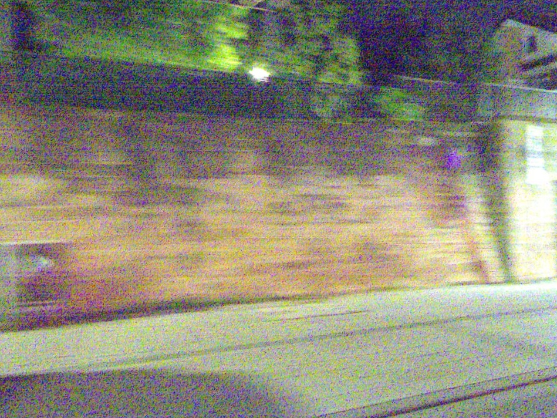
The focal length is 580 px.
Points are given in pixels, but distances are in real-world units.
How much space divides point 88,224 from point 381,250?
5.18 m

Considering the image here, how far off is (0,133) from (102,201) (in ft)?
4.93

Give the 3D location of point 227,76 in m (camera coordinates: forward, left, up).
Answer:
(10.57, 0.94, 2.33)

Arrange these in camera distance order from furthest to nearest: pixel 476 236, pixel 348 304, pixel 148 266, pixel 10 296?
pixel 476 236
pixel 348 304
pixel 148 266
pixel 10 296

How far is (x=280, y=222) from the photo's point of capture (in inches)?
369

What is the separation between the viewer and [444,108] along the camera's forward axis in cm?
1277

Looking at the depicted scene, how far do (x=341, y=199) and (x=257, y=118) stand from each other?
2.05 meters

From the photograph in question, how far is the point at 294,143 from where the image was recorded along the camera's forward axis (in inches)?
380

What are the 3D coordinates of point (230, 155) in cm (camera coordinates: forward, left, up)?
(899, 75, 80)

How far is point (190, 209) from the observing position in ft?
28.2

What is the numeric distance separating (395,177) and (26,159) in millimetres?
6374

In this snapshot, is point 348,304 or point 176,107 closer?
point 348,304

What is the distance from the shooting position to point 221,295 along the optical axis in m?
8.75

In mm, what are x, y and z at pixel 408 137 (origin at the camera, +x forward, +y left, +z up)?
(10991, -2476, 1317)

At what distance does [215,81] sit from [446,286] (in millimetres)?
5604

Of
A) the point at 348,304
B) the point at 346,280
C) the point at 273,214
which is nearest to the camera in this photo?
the point at 348,304

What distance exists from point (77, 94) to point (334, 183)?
4582mm

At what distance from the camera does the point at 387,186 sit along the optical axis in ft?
35.0

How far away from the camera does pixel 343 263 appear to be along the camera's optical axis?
32.8 ft

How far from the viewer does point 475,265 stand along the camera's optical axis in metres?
11.7

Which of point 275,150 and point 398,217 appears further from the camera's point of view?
point 398,217

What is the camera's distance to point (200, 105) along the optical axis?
10.7 metres

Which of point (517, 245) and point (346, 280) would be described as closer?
point (346, 280)
